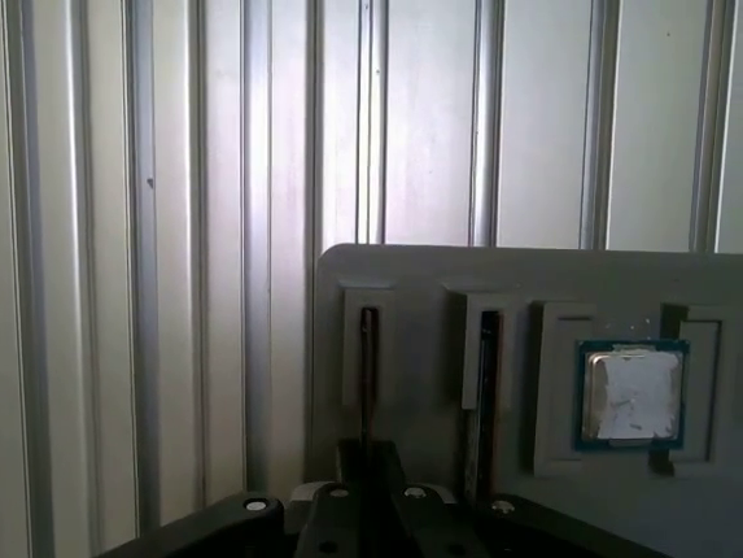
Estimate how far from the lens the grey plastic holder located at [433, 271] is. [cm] Approximately 17.0 centimeters.
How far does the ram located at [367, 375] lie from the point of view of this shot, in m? 0.157 meters, roughly.
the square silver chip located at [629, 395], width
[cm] 3.2 centimeters or so.
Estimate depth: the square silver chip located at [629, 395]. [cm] That's 16.4 centimeters.
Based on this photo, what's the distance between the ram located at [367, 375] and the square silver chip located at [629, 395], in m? roughly 0.085 meters
